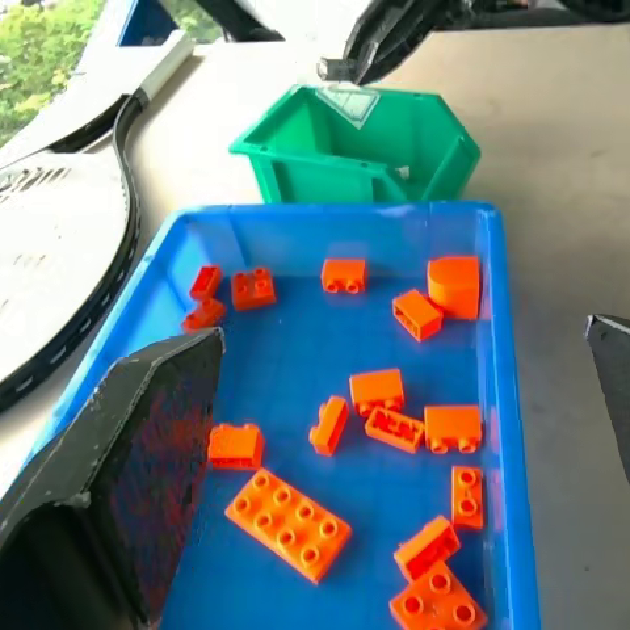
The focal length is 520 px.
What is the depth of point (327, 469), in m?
0.28
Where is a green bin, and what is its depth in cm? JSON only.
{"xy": [402, 147], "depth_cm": 44.1}
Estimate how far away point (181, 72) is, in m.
0.68
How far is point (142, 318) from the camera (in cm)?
32.0
